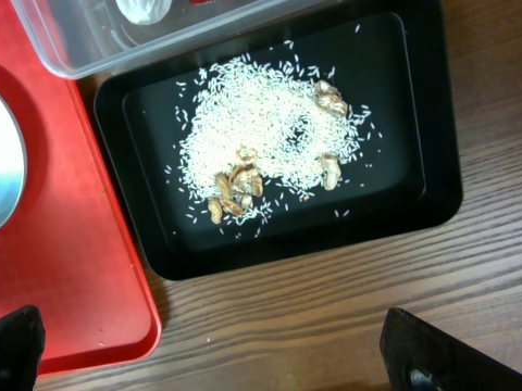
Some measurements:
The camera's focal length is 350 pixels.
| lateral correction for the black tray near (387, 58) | right |
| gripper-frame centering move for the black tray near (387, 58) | 5.7 inches to the right and 2.1 inches up |
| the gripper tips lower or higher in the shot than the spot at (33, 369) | higher |
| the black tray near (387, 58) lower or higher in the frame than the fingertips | higher |
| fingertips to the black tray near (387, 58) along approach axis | 9.4 inches |
